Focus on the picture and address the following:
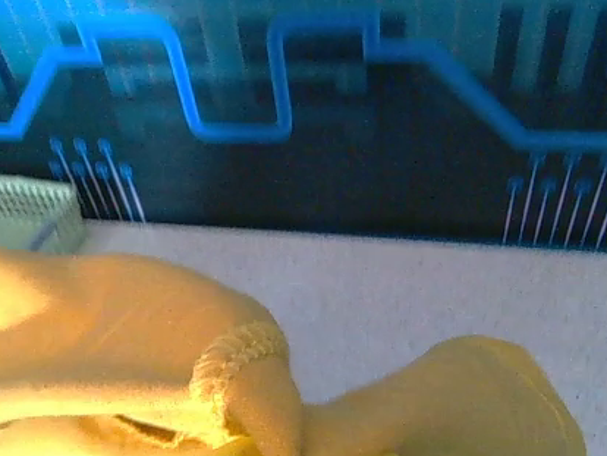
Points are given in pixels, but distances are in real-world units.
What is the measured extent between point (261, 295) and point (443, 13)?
37.2 centimetres

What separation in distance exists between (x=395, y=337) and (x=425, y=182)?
7.55 inches

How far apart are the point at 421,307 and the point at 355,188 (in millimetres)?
168

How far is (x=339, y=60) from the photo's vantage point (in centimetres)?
61.1

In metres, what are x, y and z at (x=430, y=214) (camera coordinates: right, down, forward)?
(0.160, -0.016, 0.729)

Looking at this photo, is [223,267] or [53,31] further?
[223,267]

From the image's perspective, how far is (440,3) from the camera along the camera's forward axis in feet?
1.811

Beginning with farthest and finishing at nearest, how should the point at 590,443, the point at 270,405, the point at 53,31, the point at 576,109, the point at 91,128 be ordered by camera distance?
the point at 91,128 → the point at 53,31 → the point at 576,109 → the point at 590,443 → the point at 270,405

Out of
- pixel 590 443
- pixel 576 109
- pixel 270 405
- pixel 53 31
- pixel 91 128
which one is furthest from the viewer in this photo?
pixel 91 128

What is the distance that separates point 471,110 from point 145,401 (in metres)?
0.584

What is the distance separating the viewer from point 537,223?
27.77 inches

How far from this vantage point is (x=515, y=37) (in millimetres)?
559

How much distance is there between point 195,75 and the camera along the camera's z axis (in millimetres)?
657

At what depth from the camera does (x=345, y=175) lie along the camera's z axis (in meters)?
0.711

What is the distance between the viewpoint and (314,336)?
0.651 meters

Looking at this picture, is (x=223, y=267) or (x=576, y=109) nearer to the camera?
(x=576, y=109)

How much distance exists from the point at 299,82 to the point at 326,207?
179 millimetres

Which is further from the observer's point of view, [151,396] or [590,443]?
[590,443]

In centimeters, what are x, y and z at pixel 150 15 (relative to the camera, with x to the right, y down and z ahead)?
(-16.4, -22.8, 61.6)

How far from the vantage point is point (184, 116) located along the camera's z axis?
698mm

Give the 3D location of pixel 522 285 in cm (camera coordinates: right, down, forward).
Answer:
(25.6, 6.7, 67.3)

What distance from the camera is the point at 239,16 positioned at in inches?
23.59

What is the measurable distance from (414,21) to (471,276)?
302mm
